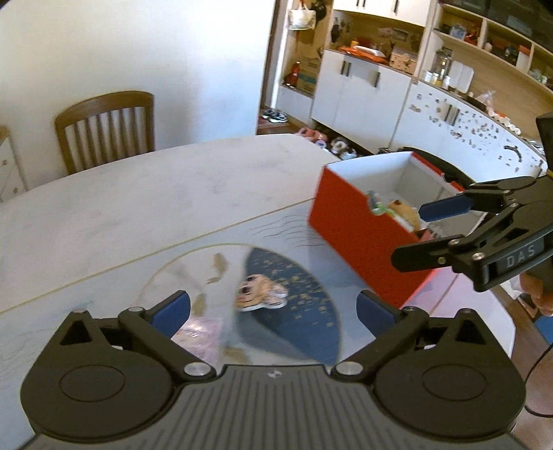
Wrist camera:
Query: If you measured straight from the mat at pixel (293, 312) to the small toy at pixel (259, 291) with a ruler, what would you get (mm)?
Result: 53 mm
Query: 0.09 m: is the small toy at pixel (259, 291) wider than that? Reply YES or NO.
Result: NO.
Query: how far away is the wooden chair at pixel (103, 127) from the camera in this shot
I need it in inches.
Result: 35.1 in.
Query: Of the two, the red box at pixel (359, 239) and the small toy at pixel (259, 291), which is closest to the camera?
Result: The small toy is in front.
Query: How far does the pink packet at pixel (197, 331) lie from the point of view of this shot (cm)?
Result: About 22.4 cm from the camera.
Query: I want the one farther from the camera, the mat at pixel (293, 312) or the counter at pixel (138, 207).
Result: the counter
